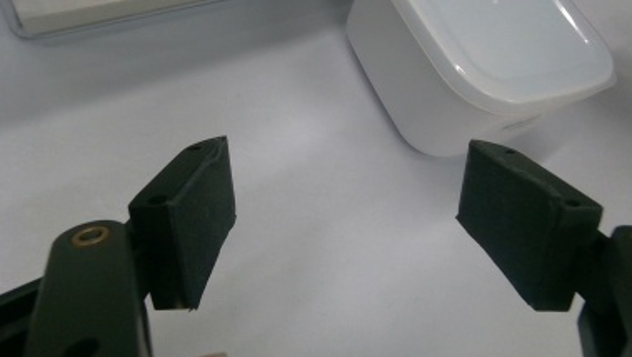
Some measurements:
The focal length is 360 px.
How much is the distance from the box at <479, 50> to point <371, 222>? about 0.094 meters
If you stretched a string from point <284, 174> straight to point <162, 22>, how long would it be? about 0.113 meters
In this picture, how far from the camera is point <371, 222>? about 0.181 meters
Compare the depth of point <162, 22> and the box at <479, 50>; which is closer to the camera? the box at <479, 50>
